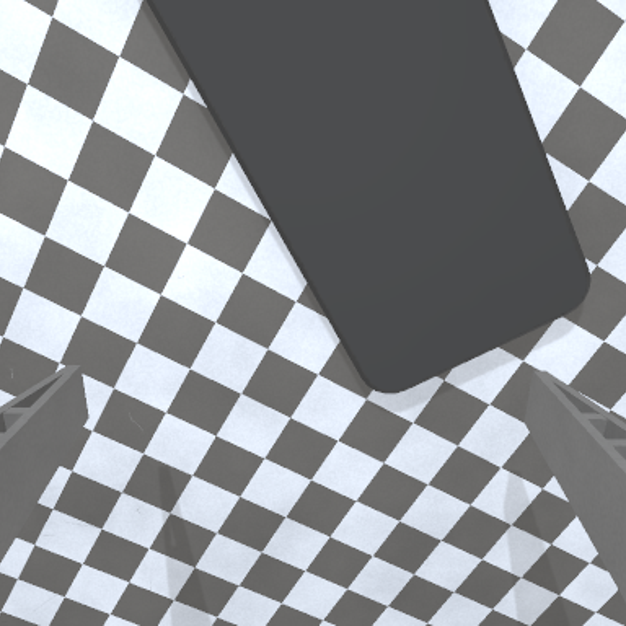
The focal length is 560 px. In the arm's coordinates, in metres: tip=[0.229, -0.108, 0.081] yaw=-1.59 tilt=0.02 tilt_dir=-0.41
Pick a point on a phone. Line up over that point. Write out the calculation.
Phone: pixel (390, 170)
Where the gripper would land: (308, 336)
Offset right in the picture ≈ 0.021 m
Offset up in the picture ≈ 0.050 m
Picture right, in the arm's axes = (cos(yaw), sin(yaw)) = (cos(-1.59), sin(-1.59)) = (-0.019, -1.000)
Picture up, in the arm's axes = (-sin(yaw), cos(yaw)) = (1.000, -0.019)
Move = offset right * picture right + offset up * picture up = 0.021 * (-0.019, -1.000) + 0.050 * (1.000, -0.019) = (0.050, -0.022) m
Goal = tip + move = (0.229, -0.108) + (0.050, -0.022) = (0.279, -0.130) m
Length of the move = sqrt(0.050^2 + (-0.022)^2) = 0.055 m
Lined up to begin with (within 0.02 m)? 0.055 >= 0.02, so no
